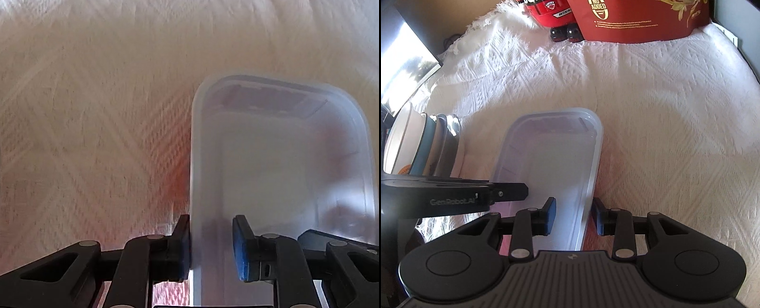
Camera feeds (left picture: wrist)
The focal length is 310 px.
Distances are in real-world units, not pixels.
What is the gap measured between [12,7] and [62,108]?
9.3 centimetres

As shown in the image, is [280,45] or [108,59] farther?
[280,45]

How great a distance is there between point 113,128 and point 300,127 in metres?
0.12

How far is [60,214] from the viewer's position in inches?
6.05

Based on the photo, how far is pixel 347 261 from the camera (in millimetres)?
75

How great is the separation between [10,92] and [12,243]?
88 millimetres

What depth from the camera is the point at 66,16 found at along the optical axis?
18.3cm

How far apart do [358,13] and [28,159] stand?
325mm

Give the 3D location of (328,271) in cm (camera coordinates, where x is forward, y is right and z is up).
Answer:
(8.2, 4.2, -3.6)

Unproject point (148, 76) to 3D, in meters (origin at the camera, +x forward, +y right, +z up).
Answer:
(0.187, -0.026, 0.048)

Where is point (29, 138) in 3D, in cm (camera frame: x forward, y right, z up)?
(15.9, -9.2, 0.8)

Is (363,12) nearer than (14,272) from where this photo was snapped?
No

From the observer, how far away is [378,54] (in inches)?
9.96

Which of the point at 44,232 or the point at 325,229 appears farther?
the point at 325,229

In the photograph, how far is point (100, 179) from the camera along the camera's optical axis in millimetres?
164

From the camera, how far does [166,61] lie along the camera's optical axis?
0.633ft

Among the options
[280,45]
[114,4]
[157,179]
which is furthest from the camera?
[280,45]

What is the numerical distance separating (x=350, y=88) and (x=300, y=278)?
0.21 metres

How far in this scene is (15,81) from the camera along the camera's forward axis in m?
0.16

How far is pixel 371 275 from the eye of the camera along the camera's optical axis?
0.07 meters

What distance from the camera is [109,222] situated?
160 mm

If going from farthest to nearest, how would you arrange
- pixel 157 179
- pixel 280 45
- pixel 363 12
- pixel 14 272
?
pixel 363 12
pixel 280 45
pixel 157 179
pixel 14 272
